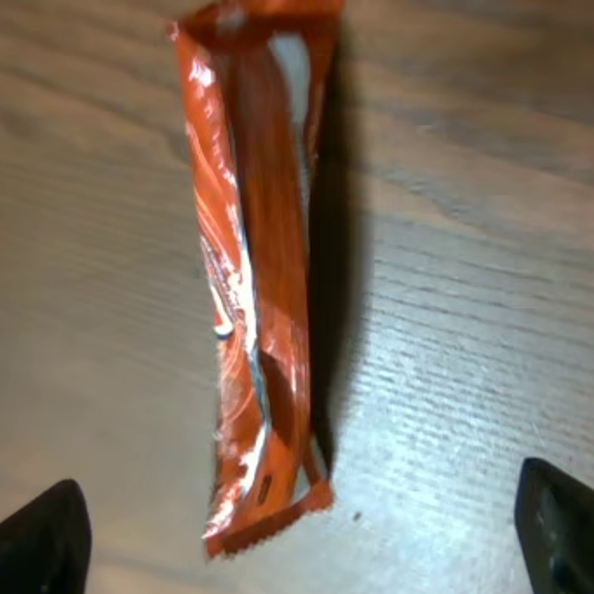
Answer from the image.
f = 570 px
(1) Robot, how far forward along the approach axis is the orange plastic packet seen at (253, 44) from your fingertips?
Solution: 8cm
